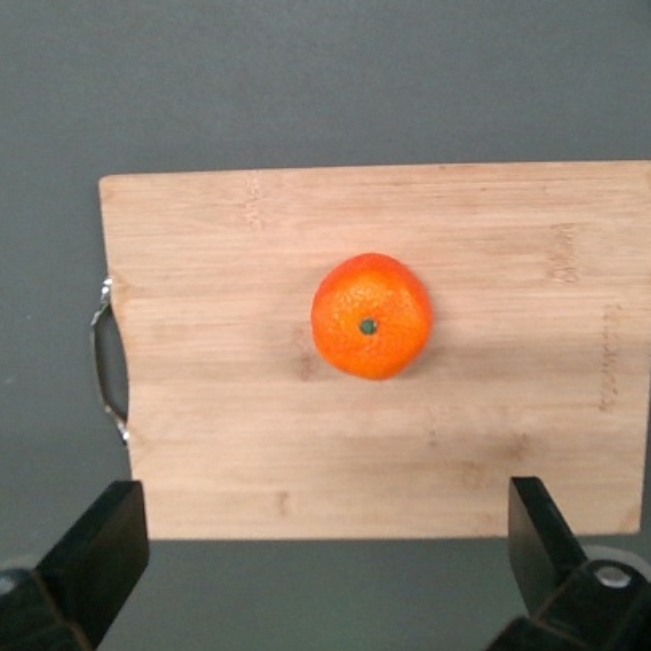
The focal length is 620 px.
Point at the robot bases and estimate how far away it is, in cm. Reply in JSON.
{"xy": [88, 573], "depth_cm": 12.0}
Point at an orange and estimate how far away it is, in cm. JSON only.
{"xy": [371, 316], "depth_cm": 32.4}
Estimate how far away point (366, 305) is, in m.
0.323
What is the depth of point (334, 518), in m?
0.404
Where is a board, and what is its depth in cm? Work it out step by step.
Location: (236, 406)
Endpoints: (381, 168), (389, 538)
Span in the image = √((389 − 381)² + (538 − 168)²) = 370 px
Actual span ≈ 23.7 cm
Depth = focal length × actual span / span in the image = 620 × 23.7 / 370 = 39.7 cm
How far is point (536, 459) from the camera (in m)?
0.393
